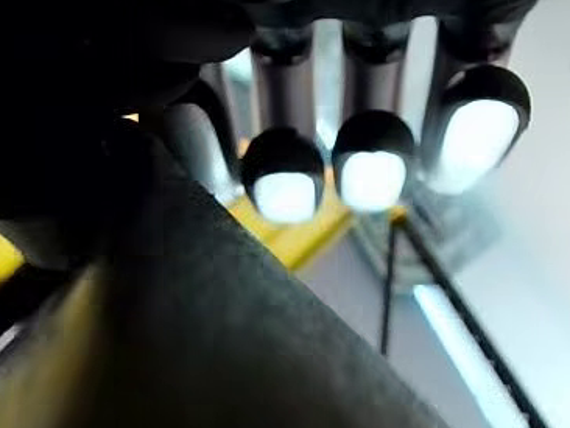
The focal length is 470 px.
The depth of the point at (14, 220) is 70 millimeters.
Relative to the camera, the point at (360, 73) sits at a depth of 118 millimeters.
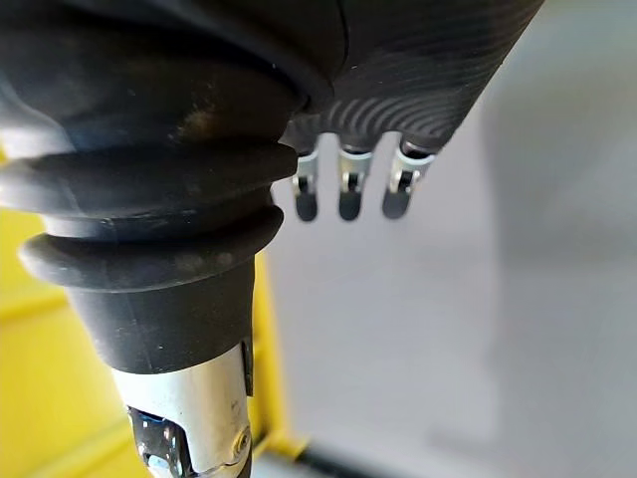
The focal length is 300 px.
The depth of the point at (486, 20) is 57 millimeters.
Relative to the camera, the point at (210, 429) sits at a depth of 82 millimeters.
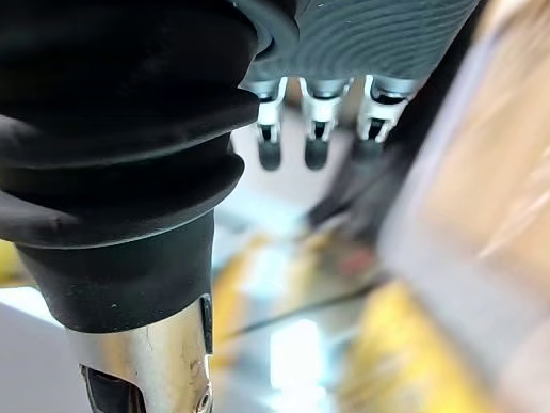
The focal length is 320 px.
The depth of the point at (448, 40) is 86 millimeters.
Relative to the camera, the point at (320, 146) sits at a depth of 193 millimeters.
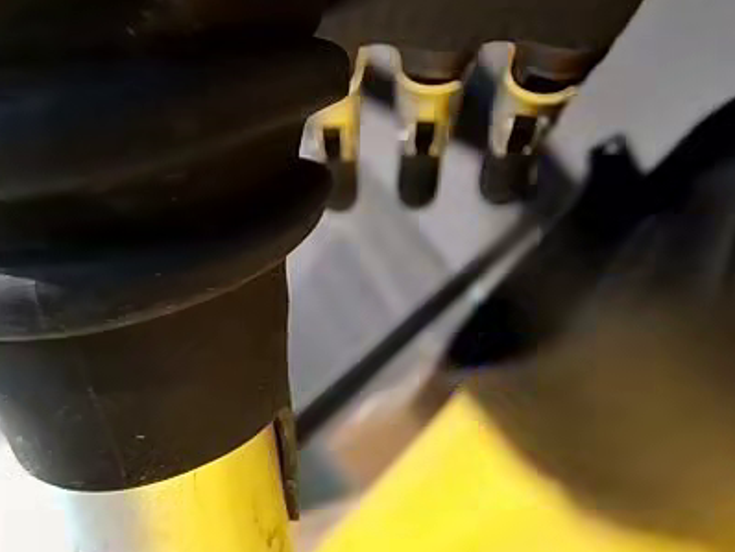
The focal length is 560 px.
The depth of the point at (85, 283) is 53 millimeters.
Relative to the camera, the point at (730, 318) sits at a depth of 96 millimeters.
